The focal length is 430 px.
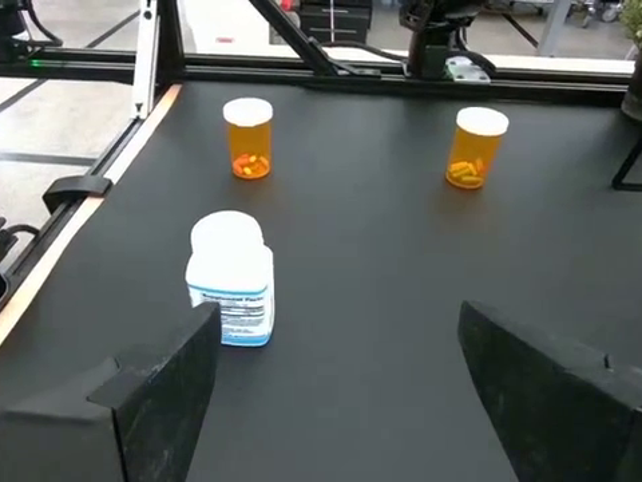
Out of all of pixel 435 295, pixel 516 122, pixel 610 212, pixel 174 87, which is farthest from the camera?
pixel 174 87

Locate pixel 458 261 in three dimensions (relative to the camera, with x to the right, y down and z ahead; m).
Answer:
(0.110, 0.017, 0.358)

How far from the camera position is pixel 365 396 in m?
0.265

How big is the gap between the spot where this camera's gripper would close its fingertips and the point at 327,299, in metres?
0.213

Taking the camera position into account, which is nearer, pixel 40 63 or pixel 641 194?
pixel 641 194

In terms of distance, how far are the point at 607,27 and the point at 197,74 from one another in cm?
401.9

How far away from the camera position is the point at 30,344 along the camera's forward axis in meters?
0.275

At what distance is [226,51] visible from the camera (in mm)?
673

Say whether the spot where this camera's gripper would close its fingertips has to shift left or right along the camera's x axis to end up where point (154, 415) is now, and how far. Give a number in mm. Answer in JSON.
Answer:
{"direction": "left", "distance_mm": 31}

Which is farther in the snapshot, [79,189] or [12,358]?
[79,189]

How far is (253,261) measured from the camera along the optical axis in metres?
0.247

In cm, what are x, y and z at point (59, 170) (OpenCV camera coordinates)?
(-114.3, -30.7, 182.6)

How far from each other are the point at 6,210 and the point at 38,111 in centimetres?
86.7

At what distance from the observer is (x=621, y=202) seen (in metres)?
0.429

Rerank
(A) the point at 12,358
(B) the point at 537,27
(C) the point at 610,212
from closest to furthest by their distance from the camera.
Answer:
1. (A) the point at 12,358
2. (C) the point at 610,212
3. (B) the point at 537,27

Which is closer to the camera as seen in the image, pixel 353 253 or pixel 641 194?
pixel 353 253

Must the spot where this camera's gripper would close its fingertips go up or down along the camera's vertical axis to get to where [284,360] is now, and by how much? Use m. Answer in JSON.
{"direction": "down", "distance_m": 0.058}

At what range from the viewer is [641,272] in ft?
1.180

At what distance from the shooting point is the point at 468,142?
1.334ft

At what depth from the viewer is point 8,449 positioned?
38mm

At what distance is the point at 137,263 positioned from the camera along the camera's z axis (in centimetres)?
33.7

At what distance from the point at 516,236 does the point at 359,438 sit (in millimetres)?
234

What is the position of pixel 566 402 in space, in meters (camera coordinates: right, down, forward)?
(0.039, 0.026, 0.072)

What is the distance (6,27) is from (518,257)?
695mm

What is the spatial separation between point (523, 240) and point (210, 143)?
1.082 ft

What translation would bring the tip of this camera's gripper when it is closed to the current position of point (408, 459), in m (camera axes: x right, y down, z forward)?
(0.043, 0.101, 0.129)

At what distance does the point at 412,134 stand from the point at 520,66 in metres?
0.284
